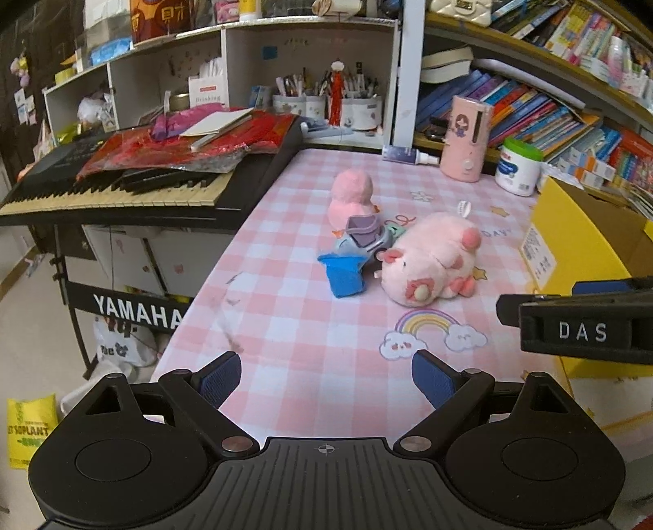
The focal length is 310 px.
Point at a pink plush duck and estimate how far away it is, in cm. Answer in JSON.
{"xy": [352, 190], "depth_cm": 31.6}
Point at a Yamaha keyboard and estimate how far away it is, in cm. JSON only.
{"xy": [196, 199], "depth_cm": 41.6}
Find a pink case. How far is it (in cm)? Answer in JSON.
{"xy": [468, 133], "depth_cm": 47.3}
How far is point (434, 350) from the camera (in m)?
0.252
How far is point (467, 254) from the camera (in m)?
0.267
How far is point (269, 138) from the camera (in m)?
0.495
